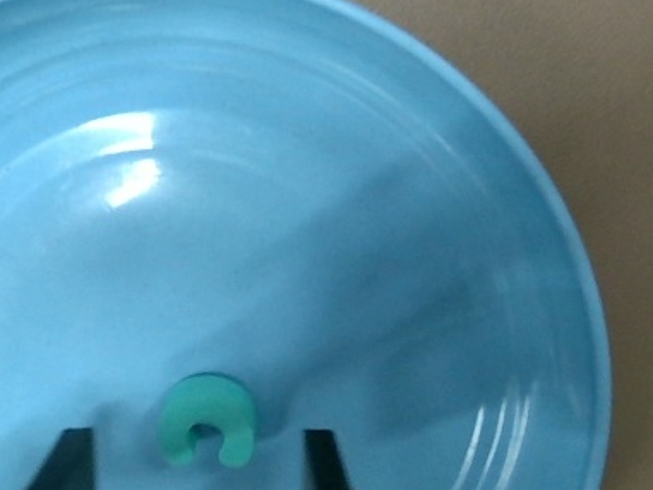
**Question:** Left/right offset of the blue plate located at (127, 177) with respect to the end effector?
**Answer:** left 17 millimeters

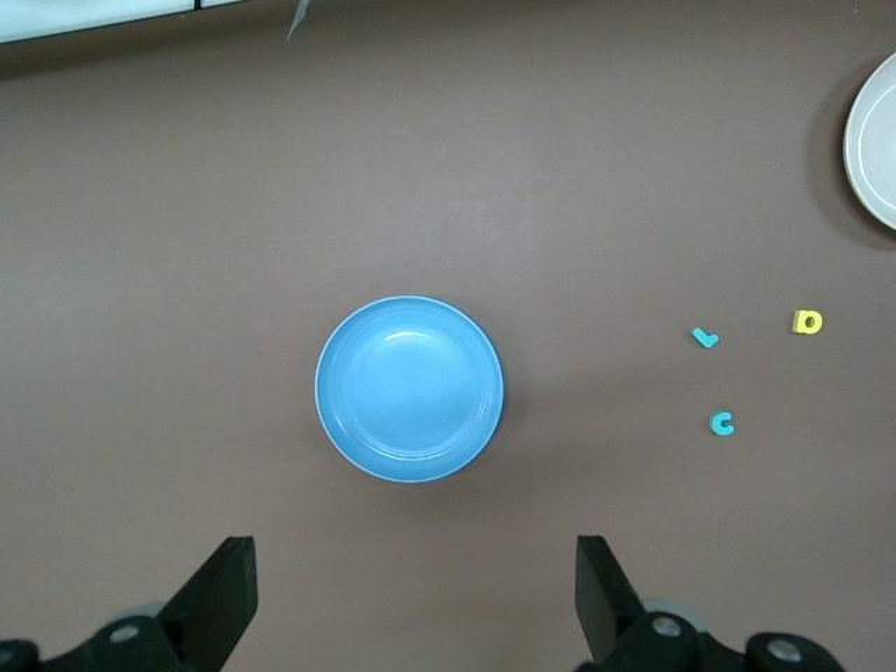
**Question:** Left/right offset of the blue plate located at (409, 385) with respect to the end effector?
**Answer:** left 36 millimeters

